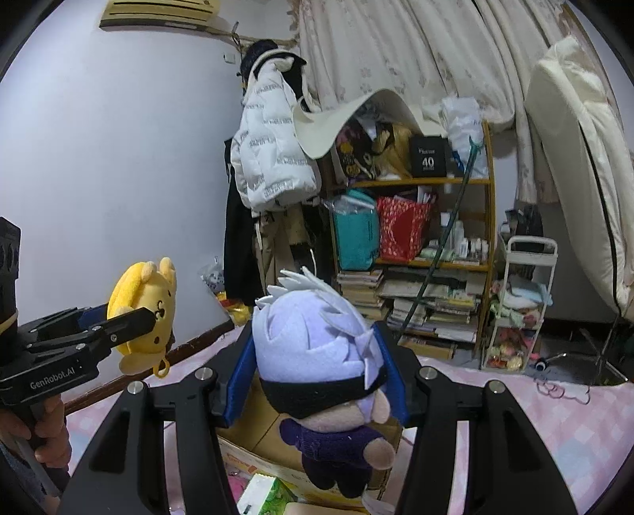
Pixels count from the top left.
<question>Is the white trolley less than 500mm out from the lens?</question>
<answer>No.</answer>
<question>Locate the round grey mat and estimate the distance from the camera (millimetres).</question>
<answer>Not found.</answer>
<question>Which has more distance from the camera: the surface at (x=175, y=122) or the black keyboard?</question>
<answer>Not in the image.</answer>
